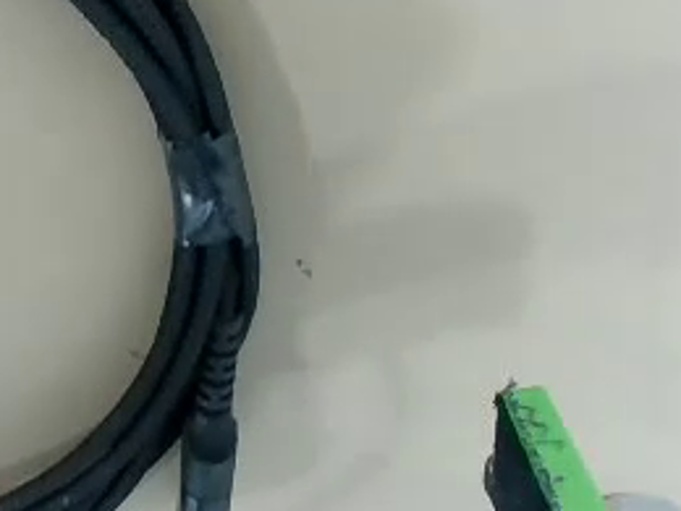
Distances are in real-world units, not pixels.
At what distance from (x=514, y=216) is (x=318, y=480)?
73 millimetres

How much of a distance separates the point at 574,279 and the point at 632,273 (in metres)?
0.014

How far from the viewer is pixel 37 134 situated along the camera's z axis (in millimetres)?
161

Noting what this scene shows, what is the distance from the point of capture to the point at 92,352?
0.599 feet

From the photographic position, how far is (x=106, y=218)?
171mm

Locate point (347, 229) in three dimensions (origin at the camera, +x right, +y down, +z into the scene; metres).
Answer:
(0.001, -0.005, 0.181)

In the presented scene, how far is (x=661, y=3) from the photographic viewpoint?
17.4cm

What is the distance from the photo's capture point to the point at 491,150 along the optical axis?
180 millimetres

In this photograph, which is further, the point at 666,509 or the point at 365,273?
the point at 365,273

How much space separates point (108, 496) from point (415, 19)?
4.40 inches

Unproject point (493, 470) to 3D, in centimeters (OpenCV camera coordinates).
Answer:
(2.5, 3.4, 14.7)

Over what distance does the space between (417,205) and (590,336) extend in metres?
0.055

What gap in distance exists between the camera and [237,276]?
0.170m

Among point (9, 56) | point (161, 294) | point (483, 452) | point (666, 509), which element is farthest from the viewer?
point (483, 452)

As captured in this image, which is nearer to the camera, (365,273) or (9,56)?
(9,56)

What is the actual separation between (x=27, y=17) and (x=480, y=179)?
0.090 m

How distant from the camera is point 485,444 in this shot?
0.213 m

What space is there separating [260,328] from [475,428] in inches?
2.25

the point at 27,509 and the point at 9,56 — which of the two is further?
the point at 27,509

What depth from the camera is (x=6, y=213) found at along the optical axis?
0.166 meters

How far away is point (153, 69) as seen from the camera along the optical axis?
145mm

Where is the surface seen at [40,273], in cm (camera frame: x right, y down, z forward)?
(-5.6, 0.4, 17.3)

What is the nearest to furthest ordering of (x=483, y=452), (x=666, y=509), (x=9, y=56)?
(x=666, y=509) < (x=9, y=56) < (x=483, y=452)
